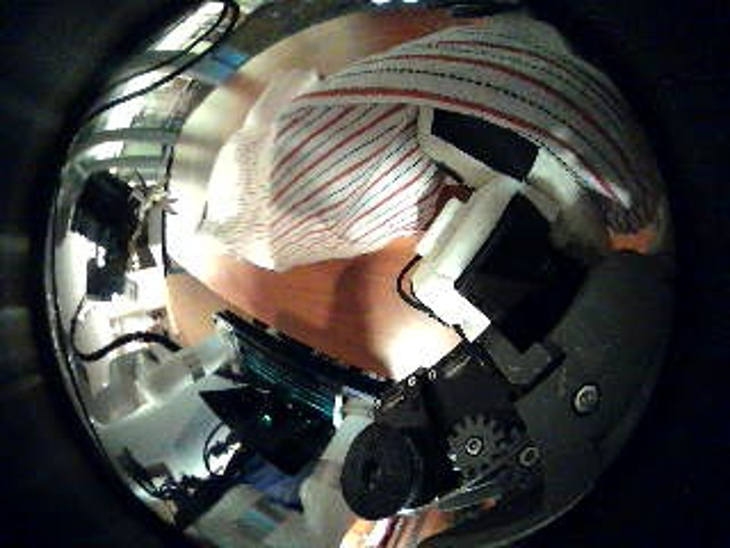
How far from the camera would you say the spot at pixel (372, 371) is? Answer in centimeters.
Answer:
19.6 centimeters.
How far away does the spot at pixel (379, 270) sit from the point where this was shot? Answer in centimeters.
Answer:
17.1 centimeters.
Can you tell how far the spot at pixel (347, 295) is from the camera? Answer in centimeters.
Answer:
19.0 centimeters.
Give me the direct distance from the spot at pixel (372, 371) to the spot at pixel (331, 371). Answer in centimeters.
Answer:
17.0 centimeters.
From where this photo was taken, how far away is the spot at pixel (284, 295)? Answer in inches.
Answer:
9.0 inches.
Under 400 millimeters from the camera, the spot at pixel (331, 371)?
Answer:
Yes.
